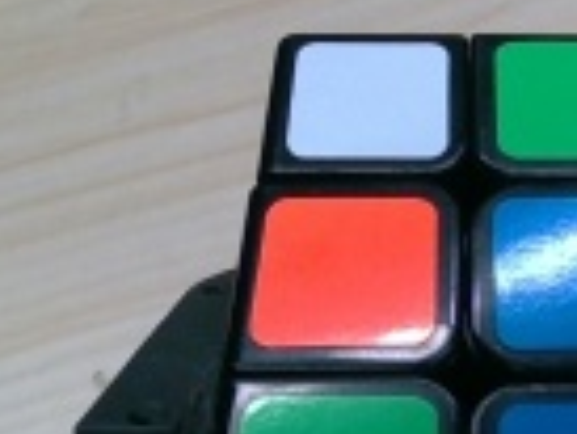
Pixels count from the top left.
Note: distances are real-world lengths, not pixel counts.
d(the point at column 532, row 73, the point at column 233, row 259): 13.0 cm
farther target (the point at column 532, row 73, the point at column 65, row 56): The point at column 65, row 56
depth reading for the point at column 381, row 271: 7.5 cm
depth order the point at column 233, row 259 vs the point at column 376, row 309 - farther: The point at column 233, row 259
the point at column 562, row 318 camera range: 6.9 cm
